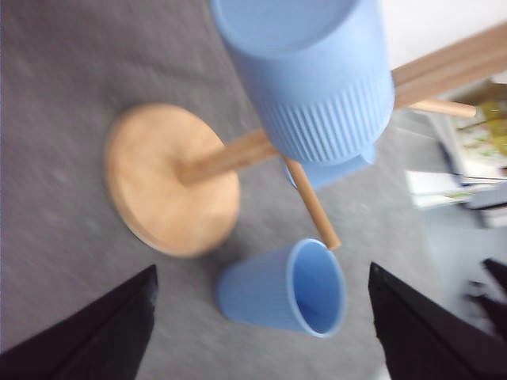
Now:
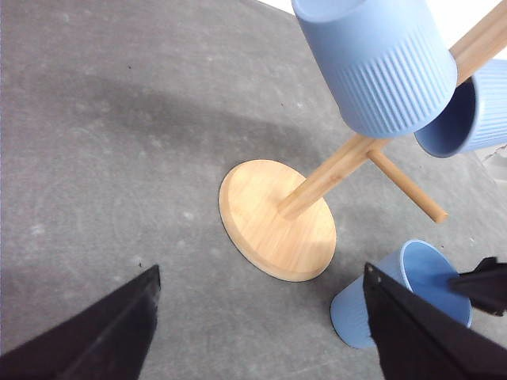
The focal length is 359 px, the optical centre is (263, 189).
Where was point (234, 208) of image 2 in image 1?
[122, 171]
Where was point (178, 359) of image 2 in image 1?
hidden
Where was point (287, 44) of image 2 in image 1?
out of view
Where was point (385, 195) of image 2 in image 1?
hidden
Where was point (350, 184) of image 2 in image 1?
hidden
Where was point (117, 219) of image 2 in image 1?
out of view
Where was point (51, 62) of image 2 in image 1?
out of view
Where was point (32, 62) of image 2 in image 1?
out of view
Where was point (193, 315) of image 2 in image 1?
[54, 301]
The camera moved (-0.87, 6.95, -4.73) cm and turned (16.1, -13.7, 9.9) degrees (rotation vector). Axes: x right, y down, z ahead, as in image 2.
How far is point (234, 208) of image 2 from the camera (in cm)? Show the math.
Same point in image 1: (122, 171)
Lens distortion: small
Without the rotation = (122, 171) rotated by (-16.1, 13.7, -9.9) degrees = (219, 288)
Disparity in y = 288 − 208 = 80 px
Pixels from centre = 288 − 189 = 99 px
Depth = (focal length × move down − pixels from centre × move ahead) ÷ disparity = (359 × 6.95 − 99 × (-4.73)) ÷ 80 = (2495.05 − (-468.27)) ÷ 80 = 2963.32 ÷ 80 = 37.0 cm
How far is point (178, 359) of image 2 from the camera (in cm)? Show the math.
Same point in image 1: hidden, so can't triangulate
Depth ≈ 27.6 cm
